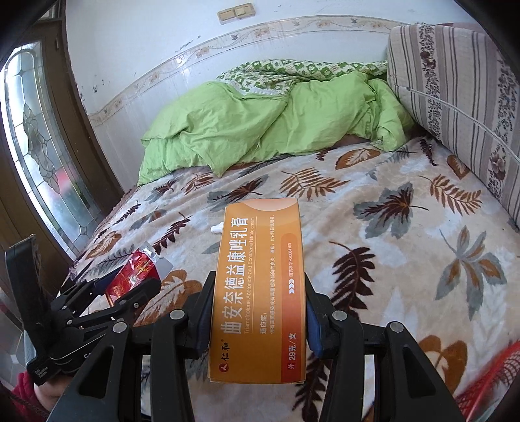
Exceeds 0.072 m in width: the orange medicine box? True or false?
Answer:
False.
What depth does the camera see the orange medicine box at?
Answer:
~0.079 m.
